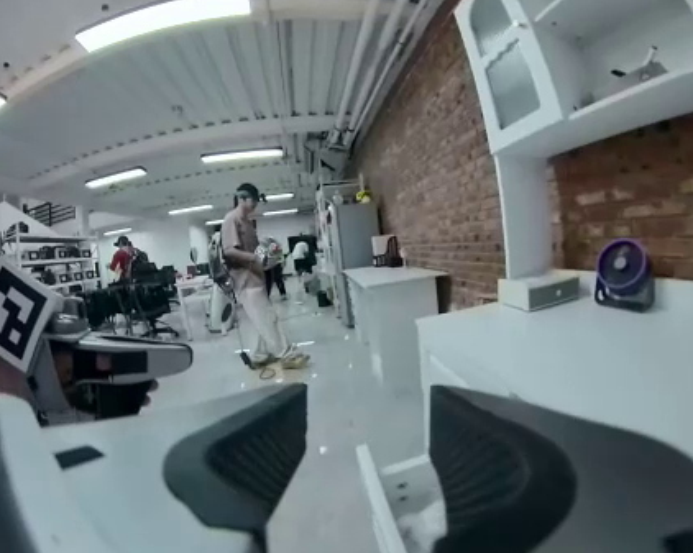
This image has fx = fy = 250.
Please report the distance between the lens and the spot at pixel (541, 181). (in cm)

Approximately 73.1 centimetres

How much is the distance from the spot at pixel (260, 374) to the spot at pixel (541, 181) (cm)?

Approximately 230.8 centimetres

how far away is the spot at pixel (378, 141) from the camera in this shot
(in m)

Approximately 2.663 metres

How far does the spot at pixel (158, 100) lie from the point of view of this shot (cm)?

Approximately 208.2 centimetres

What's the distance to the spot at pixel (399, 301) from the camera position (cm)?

Approximately 159.5 centimetres

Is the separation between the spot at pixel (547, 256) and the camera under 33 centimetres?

No

